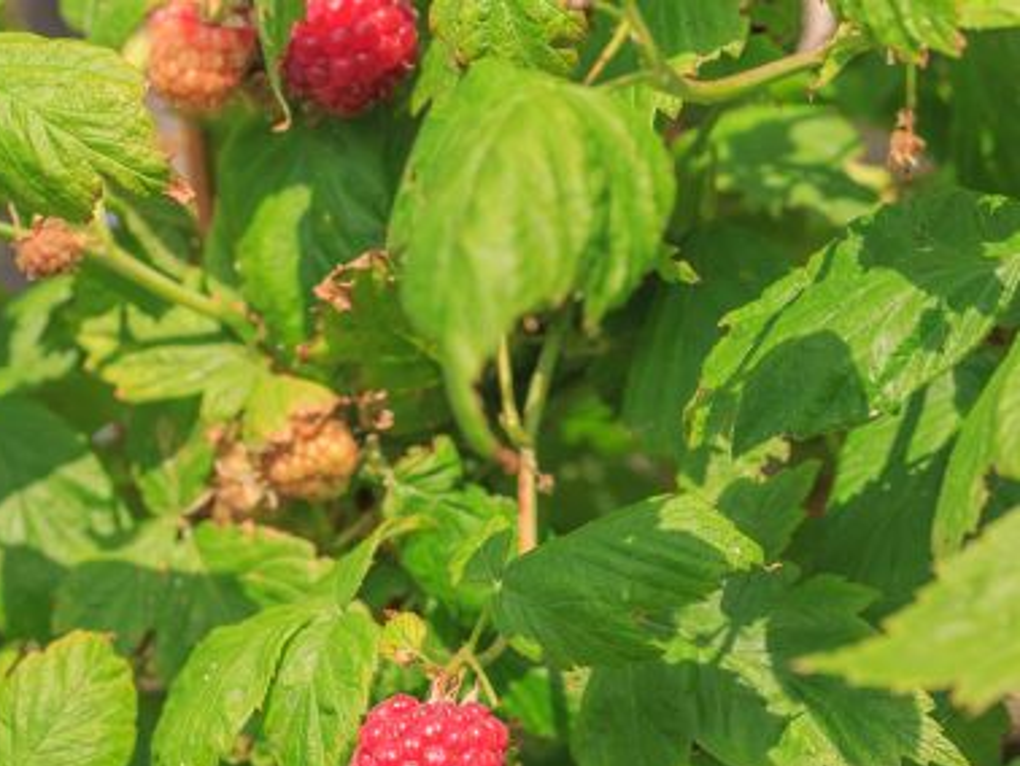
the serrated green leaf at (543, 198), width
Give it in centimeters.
About 3.9cm.
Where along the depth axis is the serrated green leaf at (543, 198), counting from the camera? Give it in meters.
About 0.545m.
